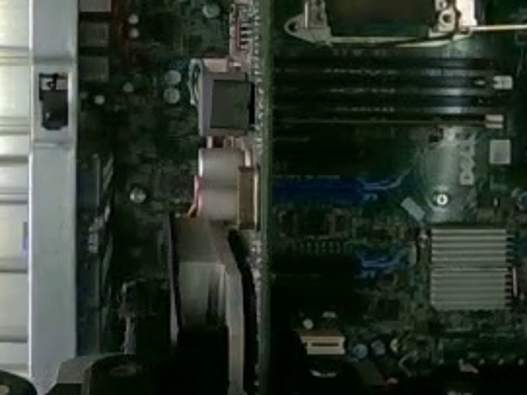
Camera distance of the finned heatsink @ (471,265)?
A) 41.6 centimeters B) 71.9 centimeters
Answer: A) 41.6 centimeters
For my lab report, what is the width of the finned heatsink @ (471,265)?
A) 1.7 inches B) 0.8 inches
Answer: A) 1.7 inches
